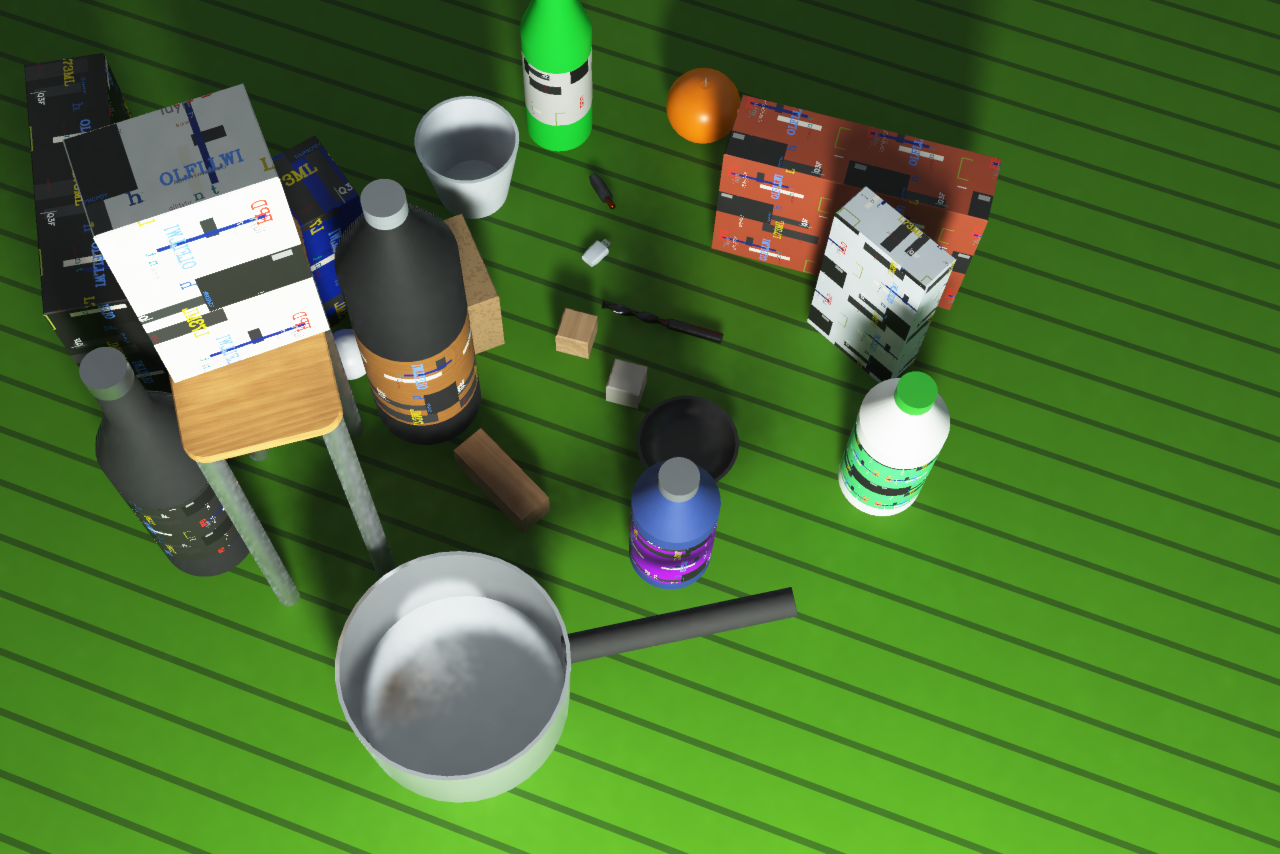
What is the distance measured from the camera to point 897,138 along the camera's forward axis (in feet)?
4.175

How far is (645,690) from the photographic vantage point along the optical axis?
1.234 m

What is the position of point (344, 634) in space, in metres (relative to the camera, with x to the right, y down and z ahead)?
(-0.215, 0.151, 1.148)

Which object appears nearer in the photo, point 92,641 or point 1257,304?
point 92,641

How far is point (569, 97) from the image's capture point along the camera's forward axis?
53.67 inches

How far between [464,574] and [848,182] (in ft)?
1.414

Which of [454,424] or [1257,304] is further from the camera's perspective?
[1257,304]

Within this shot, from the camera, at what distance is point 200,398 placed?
3.209ft

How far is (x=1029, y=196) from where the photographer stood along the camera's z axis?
1.427 meters

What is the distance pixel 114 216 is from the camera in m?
0.827

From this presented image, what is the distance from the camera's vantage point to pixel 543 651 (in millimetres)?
1241

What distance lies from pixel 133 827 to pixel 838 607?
565mm

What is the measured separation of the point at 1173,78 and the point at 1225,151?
0.291 ft

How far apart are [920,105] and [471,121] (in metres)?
0.416

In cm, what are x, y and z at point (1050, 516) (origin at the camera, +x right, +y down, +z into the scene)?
(33.8, 7.4, 130.2)

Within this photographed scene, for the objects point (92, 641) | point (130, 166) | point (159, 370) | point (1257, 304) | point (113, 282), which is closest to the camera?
point (130, 166)

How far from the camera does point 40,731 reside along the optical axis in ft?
3.968
